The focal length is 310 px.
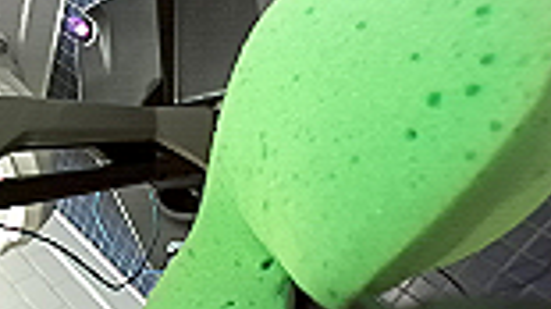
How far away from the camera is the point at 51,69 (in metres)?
1.108

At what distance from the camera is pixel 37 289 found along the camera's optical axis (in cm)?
95.2

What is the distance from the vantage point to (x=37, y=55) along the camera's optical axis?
104.4cm

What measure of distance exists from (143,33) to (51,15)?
765 mm

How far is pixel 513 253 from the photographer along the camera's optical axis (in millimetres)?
630

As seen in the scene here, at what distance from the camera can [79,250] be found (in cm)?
110.2

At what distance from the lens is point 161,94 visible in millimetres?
536

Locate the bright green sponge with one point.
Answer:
[371, 143]

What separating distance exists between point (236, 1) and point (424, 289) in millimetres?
681

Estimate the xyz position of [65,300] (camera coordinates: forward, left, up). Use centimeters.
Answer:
(96.5, 67.4, -46.9)

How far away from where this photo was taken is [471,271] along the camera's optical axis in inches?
26.11

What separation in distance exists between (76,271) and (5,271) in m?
0.200

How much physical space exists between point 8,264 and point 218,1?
1091mm

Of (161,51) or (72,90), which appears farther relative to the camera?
(72,90)

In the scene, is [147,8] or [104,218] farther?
[104,218]

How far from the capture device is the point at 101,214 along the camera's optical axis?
1.092m

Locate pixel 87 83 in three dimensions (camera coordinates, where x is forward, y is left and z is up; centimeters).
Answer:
(61.0, 38.2, 14.4)
